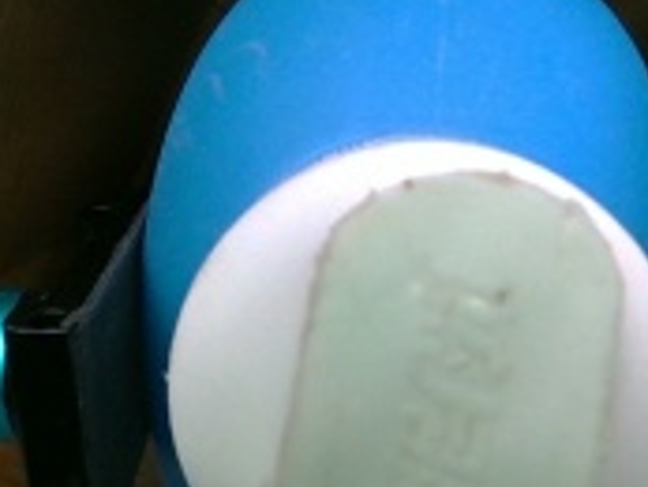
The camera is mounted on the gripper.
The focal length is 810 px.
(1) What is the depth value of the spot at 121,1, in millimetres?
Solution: 148 millimetres.
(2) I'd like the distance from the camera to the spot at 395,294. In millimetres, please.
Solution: 62 millimetres.
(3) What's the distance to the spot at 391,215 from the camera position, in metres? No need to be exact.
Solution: 0.06 metres.
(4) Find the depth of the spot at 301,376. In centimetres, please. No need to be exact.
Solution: 6 centimetres.
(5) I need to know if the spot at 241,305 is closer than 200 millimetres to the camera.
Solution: Yep.
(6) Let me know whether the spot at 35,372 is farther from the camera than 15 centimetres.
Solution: Nope.
